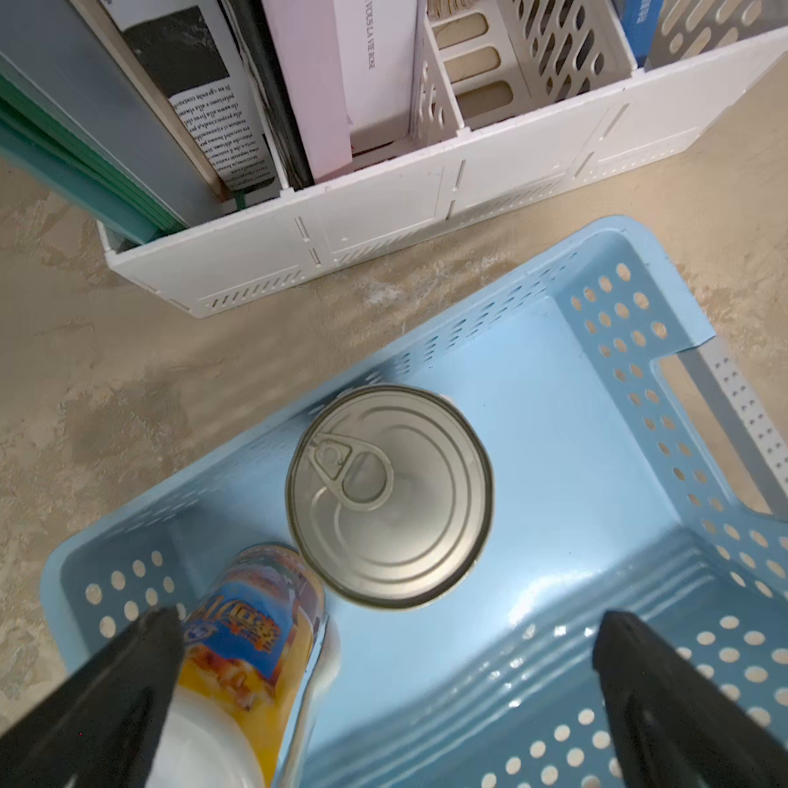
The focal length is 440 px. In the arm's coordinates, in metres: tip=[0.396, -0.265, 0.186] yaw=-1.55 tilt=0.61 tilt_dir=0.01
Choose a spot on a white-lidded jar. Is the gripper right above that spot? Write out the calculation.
White-lidded jar: pixel (247, 655)
Where the gripper would land: (394, 565)
Offset right in the picture: about -0.052 m
Offset up in the picture: about -0.030 m
Picture right, in the arm's axes = (cos(yaw), sin(yaw)) = (cos(-1.55), sin(-1.55)) = (0.021, -1.000)
Picture up, in the arm's axes = (-sin(yaw), cos(yaw)) = (1.000, 0.021)
Move = offset right * picture right + offset up * picture up = -0.052 * (0.021, -1.000) + (-0.030) * (1.000, 0.021) = (-0.031, 0.051) m
New position = tip + move = (0.396, -0.265) + (-0.031, 0.051) = (0.365, -0.214) m
Distance to move = sqrt((-0.031)^2 + 0.051^2) = 0.060 m
Lined up (within 0.02 m)? 0.060 >= 0.02, so no
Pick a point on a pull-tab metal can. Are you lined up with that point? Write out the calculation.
Pull-tab metal can: pixel (390, 495)
Where the gripper would land: (394, 565)
Offset right in the picture: about -0.002 m
Offset up in the picture: about 0.022 m
Picture right, in the arm's axes = (cos(yaw), sin(yaw)) = (cos(-1.55), sin(-1.55)) = (0.021, -1.000)
Picture up, in the arm's axes = (-sin(yaw), cos(yaw)) = (1.000, 0.021)
Move = offset right * picture right + offset up * picture up = -0.002 * (0.021, -1.000) + 0.022 * (1.000, 0.021) = (0.022, 0.002) m
New position = tip + move = (0.396, -0.265) + (0.022, 0.002) = (0.418, -0.263) m
Distance to move = sqrt(0.022^2 + 0.002^2) = 0.022 m
Lined up (within 0.02 m)? 0.022 >= 0.02, so no
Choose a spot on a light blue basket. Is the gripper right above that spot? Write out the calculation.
Light blue basket: pixel (738, 423)
Where the gripper would land: (394, 565)
Offset right in the picture: about 0.146 m
Offset up in the picture: about 0.046 m
Picture right, in the arm's axes = (cos(yaw), sin(yaw)) = (cos(-1.55), sin(-1.55)) = (0.021, -1.000)
Picture up, in the arm's axes = (-sin(yaw), cos(yaw)) = (1.000, 0.021)
Move = offset right * picture right + offset up * picture up = 0.146 * (0.021, -1.000) + 0.046 * (1.000, 0.021) = (0.049, -0.145) m
New position = tip + move = (0.396, -0.265) + (0.049, -0.145) = (0.445, -0.410) m
Distance to move = sqrt(0.049^2 + (-0.145)^2) = 0.153 m
Lined up (within 0.02 m)? 0.153 >= 0.02, so no
